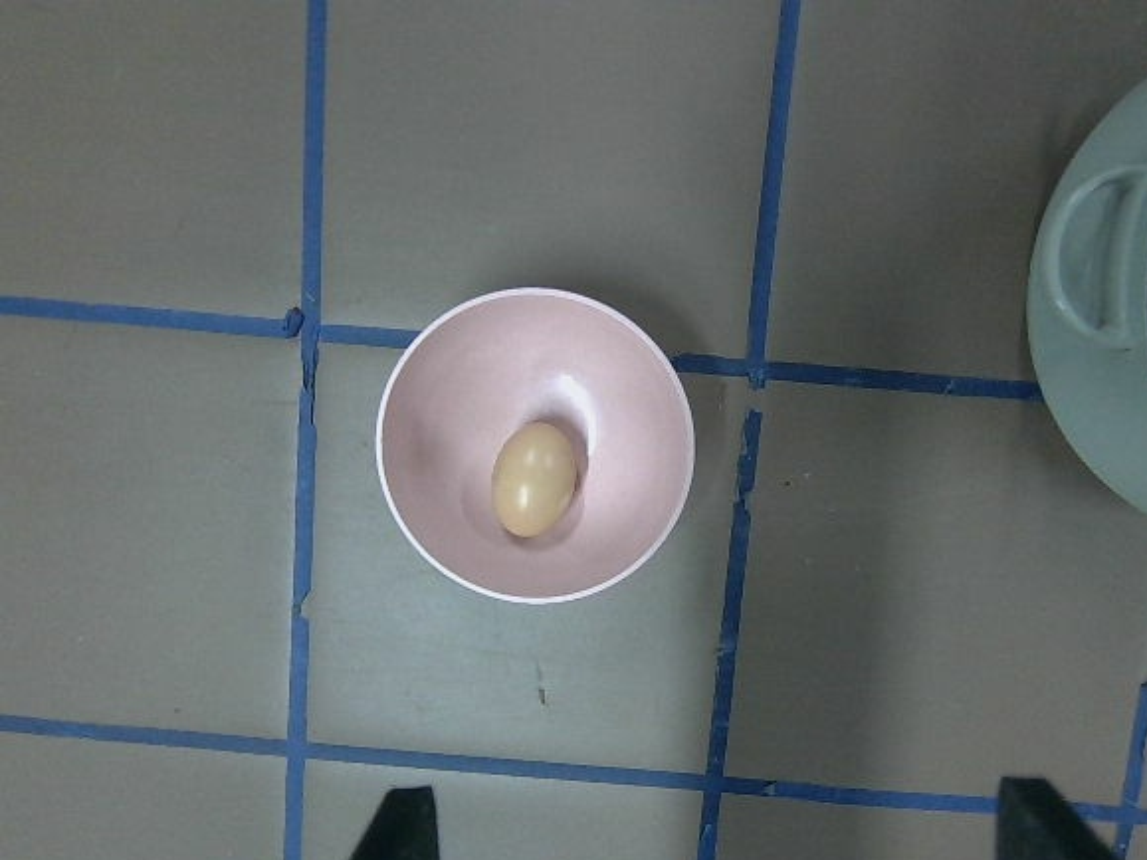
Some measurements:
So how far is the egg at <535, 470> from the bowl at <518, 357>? 6.3 cm
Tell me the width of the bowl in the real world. 15.0 cm
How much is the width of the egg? 4.2 cm
